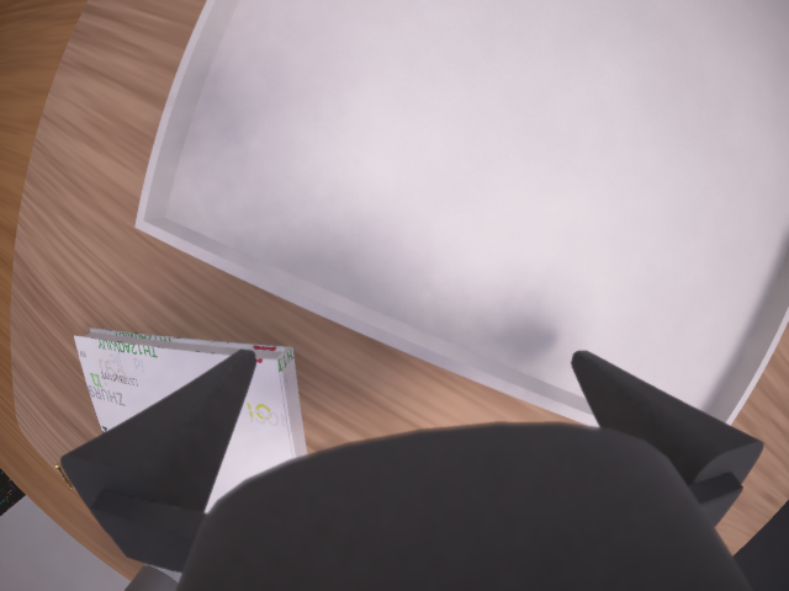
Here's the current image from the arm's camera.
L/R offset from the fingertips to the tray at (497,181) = 1 inch to the right
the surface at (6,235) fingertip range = 11 inches
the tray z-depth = 5 inches
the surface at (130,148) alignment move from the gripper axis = 5 inches to the left / 3 inches up
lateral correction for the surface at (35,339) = left
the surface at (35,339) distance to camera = 7 inches
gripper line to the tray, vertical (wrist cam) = 2 inches up
